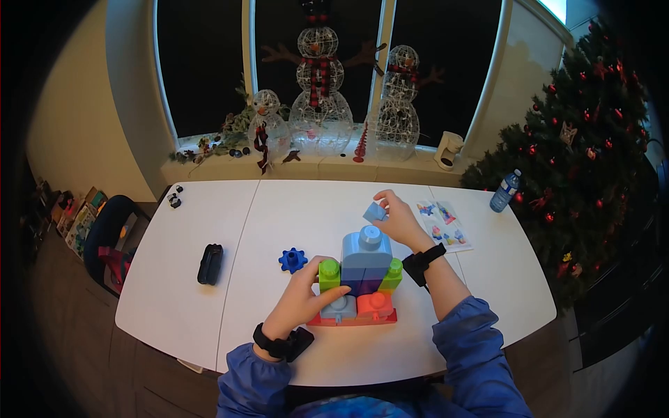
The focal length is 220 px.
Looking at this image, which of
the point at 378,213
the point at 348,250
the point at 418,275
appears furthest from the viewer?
the point at 378,213

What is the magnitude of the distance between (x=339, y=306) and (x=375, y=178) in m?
1.209

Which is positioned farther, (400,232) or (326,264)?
(400,232)

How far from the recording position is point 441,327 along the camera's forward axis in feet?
0.997

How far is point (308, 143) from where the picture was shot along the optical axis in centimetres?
134.0

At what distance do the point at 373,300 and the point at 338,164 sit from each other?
3.873 ft

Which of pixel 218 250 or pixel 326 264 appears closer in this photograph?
pixel 326 264

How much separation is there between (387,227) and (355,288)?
0.432ft

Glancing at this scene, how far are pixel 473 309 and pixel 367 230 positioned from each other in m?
0.230

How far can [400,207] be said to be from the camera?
15.91 inches

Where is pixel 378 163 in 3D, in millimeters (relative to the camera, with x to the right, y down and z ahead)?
(226, -335, 1411)

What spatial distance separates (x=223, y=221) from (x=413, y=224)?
0.503 m

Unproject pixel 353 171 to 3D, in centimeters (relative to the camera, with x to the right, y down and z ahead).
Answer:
(5.7, -27.7, 141.5)

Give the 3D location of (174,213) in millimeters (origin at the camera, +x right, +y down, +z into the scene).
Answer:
(-542, 0, 522)

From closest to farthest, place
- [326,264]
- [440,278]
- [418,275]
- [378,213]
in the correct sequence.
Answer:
[326,264]
[440,278]
[418,275]
[378,213]

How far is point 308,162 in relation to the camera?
54.02 inches

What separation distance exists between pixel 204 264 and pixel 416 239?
486mm

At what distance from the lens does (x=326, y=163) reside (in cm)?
139.5

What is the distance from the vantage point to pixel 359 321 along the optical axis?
36.7 centimetres

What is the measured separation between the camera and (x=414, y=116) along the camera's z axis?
4.178 feet

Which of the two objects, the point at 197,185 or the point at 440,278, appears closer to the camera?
the point at 440,278

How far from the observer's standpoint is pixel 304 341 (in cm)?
31.6

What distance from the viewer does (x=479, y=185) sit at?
1.042 metres
